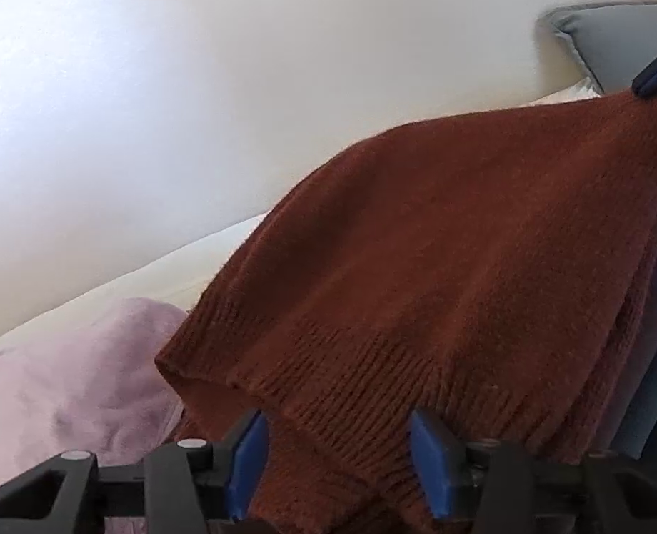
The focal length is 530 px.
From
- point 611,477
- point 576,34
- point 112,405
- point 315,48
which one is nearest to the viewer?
point 611,477

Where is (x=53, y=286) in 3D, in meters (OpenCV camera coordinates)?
(-0.540, 0.032, 0.947)

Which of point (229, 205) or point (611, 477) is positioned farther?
point (229, 205)

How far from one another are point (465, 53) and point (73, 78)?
2.030 feet

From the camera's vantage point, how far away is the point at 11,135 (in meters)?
0.82

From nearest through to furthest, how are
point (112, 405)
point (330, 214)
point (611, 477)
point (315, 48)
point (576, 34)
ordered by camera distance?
point (611, 477), point (330, 214), point (112, 405), point (576, 34), point (315, 48)

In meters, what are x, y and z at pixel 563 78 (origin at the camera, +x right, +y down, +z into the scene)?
(0.355, -0.292, 0.723)

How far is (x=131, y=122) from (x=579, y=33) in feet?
2.27

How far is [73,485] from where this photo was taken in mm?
79

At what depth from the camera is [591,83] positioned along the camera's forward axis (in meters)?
0.64

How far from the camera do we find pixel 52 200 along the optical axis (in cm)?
86.9

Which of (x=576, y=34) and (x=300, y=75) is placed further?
(x=300, y=75)

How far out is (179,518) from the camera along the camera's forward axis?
0.242 ft

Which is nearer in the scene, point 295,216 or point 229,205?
point 295,216

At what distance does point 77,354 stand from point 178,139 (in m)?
0.38

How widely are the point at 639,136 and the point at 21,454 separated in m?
0.61

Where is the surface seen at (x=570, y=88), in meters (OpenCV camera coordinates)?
(0.354, -0.267, 0.699)

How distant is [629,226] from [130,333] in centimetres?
58.3

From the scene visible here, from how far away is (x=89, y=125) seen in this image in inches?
31.72

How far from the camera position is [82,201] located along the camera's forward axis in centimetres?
86.8

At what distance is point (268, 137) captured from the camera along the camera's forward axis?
0.80m

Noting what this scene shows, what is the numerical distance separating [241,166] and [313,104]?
0.15 meters

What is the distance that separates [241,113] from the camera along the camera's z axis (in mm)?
789
